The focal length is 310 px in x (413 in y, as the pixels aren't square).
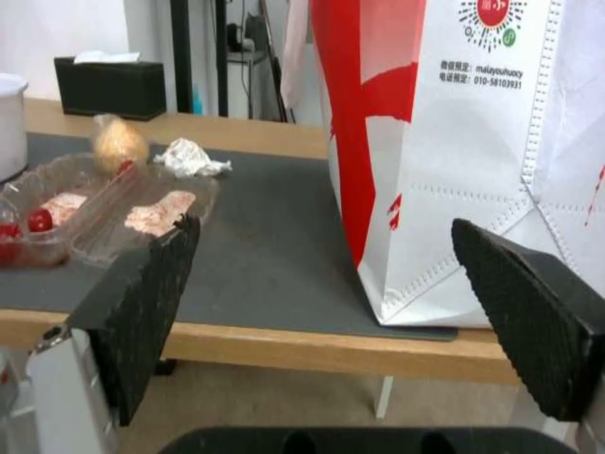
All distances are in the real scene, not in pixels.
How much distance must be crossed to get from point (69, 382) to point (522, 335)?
0.370 feet

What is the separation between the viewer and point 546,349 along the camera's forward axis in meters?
0.077

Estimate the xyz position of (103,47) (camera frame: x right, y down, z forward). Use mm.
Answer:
(-540, -359, 824)

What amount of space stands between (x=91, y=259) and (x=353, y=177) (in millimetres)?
265

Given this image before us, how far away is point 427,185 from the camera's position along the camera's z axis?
233 mm

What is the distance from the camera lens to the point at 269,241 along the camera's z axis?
0.359m

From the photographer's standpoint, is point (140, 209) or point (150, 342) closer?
point (150, 342)

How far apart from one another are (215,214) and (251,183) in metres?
0.102

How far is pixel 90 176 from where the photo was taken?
0.457m

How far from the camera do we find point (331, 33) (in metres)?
0.253

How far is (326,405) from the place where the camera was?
1.194m

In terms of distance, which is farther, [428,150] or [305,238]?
[305,238]

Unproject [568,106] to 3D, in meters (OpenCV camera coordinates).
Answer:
(0.182, -0.061, 0.211)

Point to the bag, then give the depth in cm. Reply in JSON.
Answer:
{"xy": [466, 157], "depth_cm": 22.5}

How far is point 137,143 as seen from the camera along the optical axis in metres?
0.497

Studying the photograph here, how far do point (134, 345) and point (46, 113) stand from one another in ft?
2.996

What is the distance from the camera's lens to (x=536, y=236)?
23.9cm

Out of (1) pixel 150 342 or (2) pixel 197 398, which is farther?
(2) pixel 197 398
